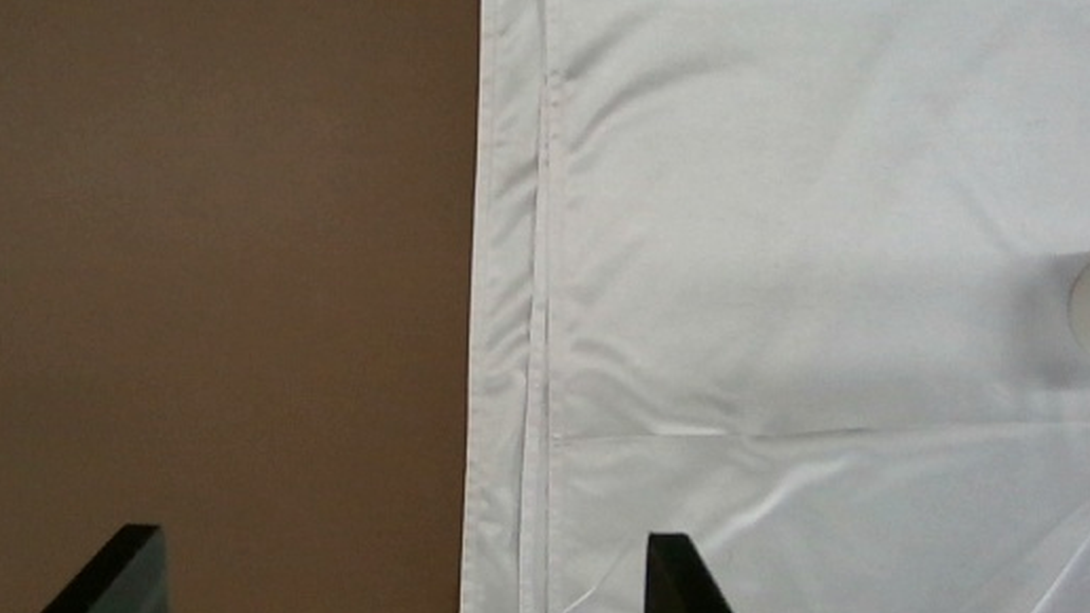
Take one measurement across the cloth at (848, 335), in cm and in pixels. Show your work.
Real size: about 42.3 cm
Edges: (472, 335), (1069, 335)
Size in the image = 1069 - 472 = 597 px
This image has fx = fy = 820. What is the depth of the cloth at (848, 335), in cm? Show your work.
Distance from the camera = focal length * real size / size in the image = 820 * 42.3 / 597 = 58.1 cm
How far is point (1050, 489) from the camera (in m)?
0.581
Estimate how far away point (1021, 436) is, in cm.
57.9
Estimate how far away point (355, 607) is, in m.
0.604
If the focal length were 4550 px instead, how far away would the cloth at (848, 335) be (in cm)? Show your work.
Distance from the camera = focal length * real size / size in the image = 4550 * 42.3 / 597 = 322.4 cm
